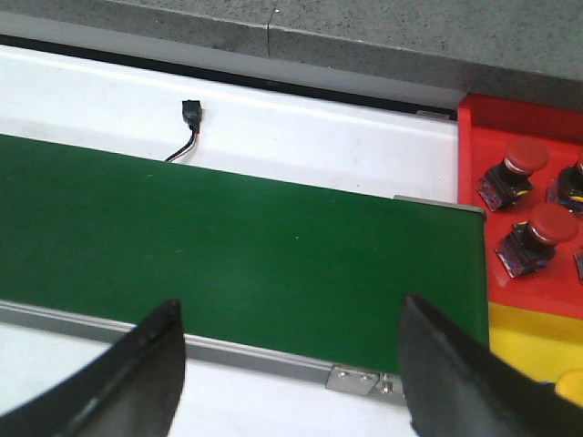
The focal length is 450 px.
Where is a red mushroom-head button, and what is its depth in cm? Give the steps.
Location: (553, 225)
Edge pixels: (553, 203), (553, 244)
Size in the image = 244 - 203 = 41 px
Actual size ≈ 3.5 cm
Depth = focal length × actual size / size in the image = 450 × 3.5 / 41 = 38.4 cm
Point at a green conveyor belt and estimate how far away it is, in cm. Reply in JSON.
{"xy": [280, 266], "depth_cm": 35.1}
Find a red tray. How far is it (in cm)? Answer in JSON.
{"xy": [488, 120], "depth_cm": 51.1}
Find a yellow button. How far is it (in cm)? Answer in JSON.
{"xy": [569, 382], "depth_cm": 30.3}
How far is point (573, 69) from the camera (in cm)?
44.0
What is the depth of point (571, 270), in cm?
42.6
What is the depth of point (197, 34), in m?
0.487
